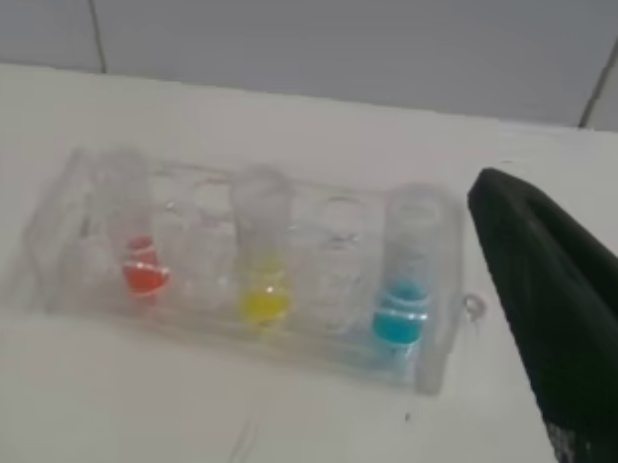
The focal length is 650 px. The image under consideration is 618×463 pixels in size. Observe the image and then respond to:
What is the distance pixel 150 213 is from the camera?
379 mm

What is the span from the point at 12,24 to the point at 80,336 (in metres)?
0.312

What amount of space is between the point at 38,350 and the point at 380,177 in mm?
273

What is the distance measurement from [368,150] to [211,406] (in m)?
0.244

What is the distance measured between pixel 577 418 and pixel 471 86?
46.2 cm

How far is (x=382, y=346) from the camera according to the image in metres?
0.391

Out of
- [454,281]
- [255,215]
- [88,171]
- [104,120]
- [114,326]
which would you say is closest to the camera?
[255,215]

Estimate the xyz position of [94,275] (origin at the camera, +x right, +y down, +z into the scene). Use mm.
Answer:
(-143, 30, 415)

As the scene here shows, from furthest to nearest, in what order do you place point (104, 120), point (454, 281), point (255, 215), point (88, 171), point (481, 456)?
point (104, 120)
point (88, 171)
point (454, 281)
point (481, 456)
point (255, 215)

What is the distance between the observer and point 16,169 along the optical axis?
47.8 cm

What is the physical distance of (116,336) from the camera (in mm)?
388

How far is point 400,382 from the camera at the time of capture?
0.387m

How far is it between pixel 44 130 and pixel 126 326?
0.706 feet

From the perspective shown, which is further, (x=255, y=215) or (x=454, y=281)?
(x=454, y=281)

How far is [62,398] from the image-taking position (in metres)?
0.358

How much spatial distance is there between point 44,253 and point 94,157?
9.9 centimetres

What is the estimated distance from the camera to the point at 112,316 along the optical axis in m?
0.396

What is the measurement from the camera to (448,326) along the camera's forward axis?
415mm

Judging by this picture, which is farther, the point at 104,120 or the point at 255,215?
the point at 104,120

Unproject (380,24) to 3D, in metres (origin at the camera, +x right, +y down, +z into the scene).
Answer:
(0.051, -0.154, 0.497)

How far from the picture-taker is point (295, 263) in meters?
0.353

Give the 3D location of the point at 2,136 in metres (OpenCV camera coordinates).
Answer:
(-0.255, -0.080, 0.502)
